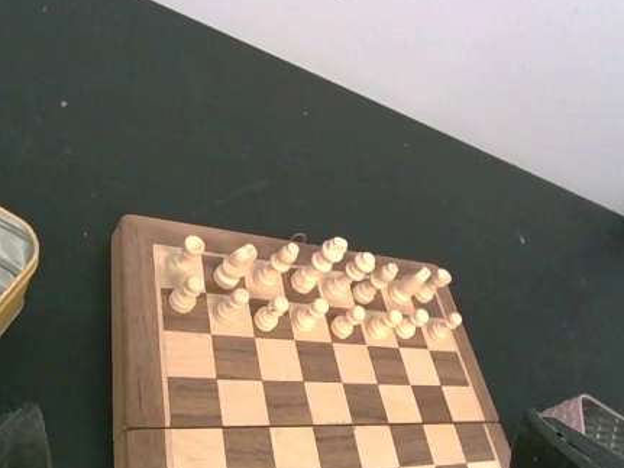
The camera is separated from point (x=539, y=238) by 708 mm.
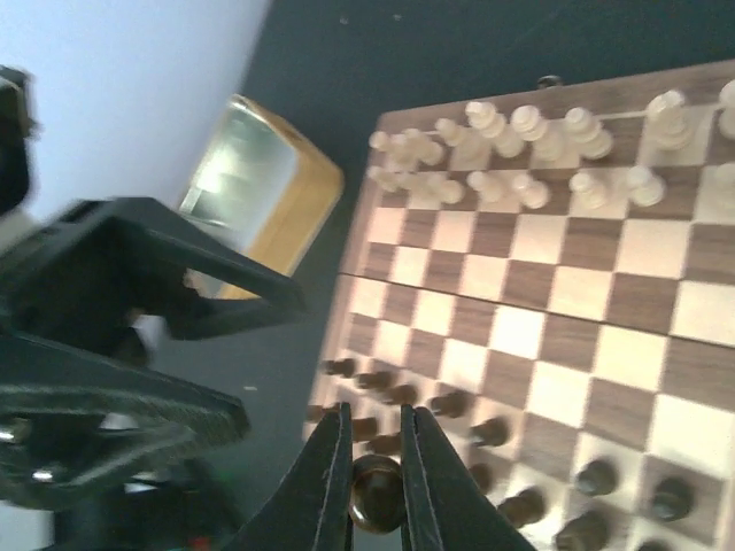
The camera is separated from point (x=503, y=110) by 307 mm.
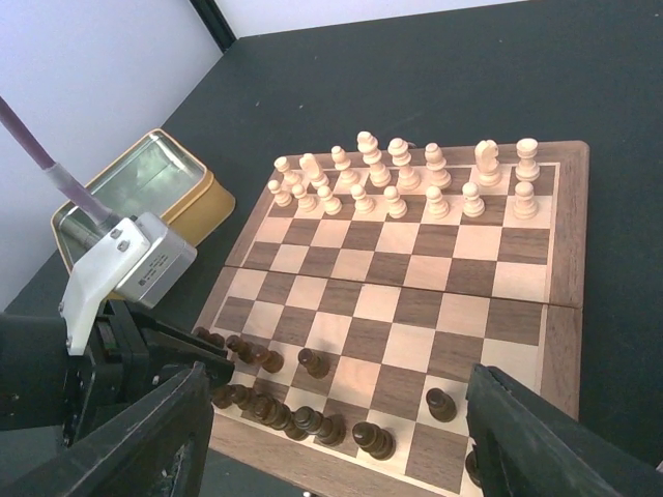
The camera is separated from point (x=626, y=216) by 286 mm.
